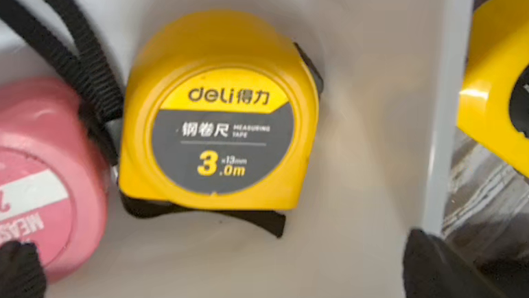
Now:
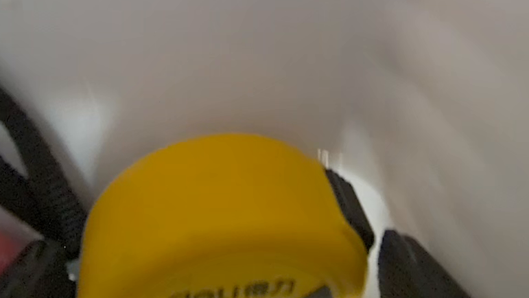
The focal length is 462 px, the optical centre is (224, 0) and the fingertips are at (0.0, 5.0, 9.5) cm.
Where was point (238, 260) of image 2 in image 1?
[234, 71]
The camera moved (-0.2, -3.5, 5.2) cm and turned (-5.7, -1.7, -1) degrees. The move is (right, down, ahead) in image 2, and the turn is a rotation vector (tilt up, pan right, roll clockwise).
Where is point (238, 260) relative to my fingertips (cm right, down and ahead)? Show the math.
In image 1: (234, 71)
Lens distortion: small
With the camera's turn undone = (234, 71) rotated by (5.7, 1.7, 1) degrees = (247, 25)
Shift in y = 25 - 260 = -235 px
Pixels from centre = 25 - 0 = 25 px
Depth = (focal length * move down - pixels from centre * move ahead) / shift = (462 * (-3.5) - 25 * 5.2) / (-235) = (-1617 - 130) / (-235) = -1747 / (-235) = 7.4 cm
Right of the camera ~ 0.2 cm
Down from the camera ~ 3.9 cm
From the fingertips = (right, down, depth) - fingertips = (0.2, 3.9, 7.4) - (0.0, 5.0, 9.5) = (0.2, -1.1, -2.1) cm
Would the fingertips close on that exact spot? no
